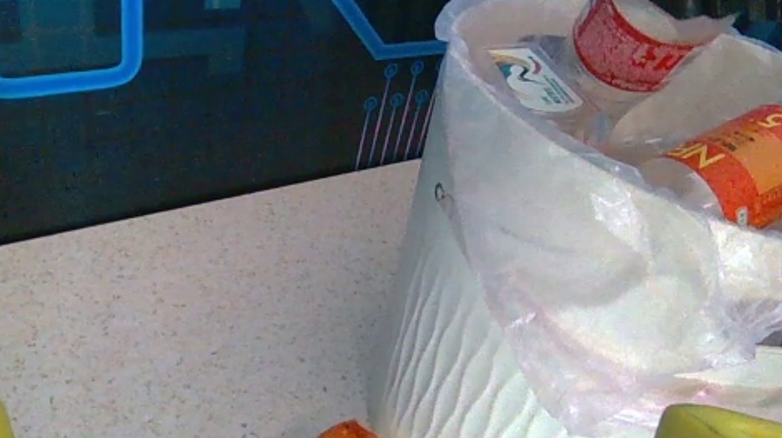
Which way the whitish bin at pixel (504, 415) moves to reach the red-labelled bottle at pixel (639, 32), left or right in the image: right.
For the whitish bin at pixel (504, 415) versus the thin plastic liner at pixel (622, 300) in the camera frame, the vertical direction is down.
To place the whitish bin at pixel (504, 415) at the thin plastic liner at pixel (622, 300), the robot would have to move it horizontally to the right in the image.
The answer for where the whitish bin at pixel (504, 415) is vertically in the image relative to the red-labelled bottle at pixel (639, 32) is down.
